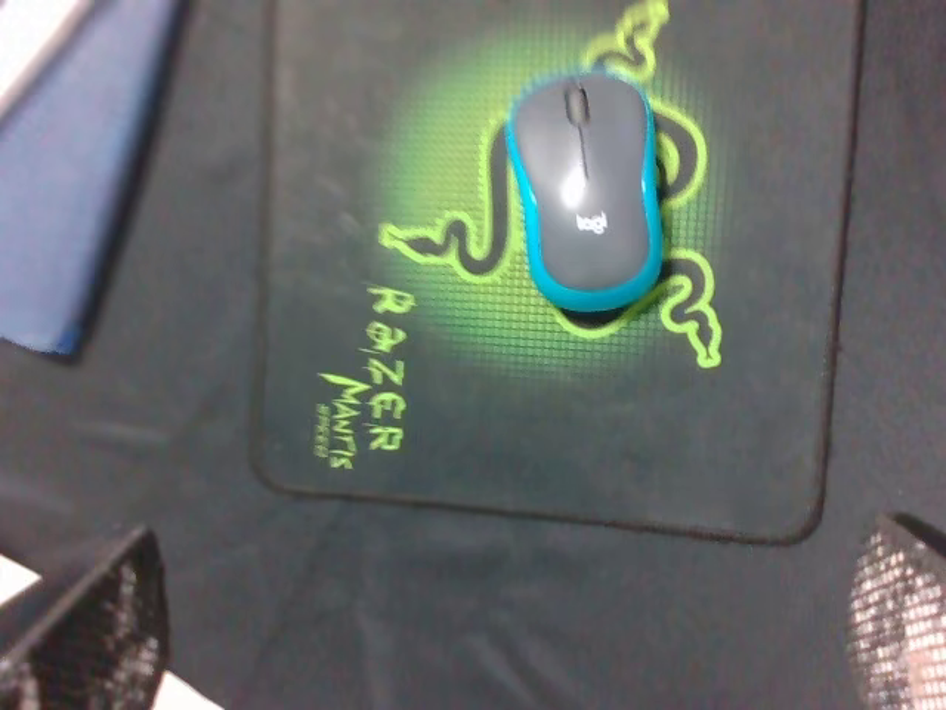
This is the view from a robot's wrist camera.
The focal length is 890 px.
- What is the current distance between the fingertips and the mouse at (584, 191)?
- 254 mm
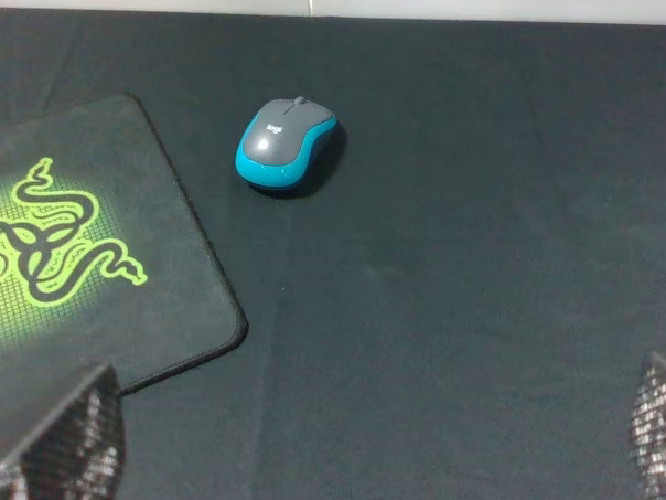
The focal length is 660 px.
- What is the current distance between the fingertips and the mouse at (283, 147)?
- 381 mm
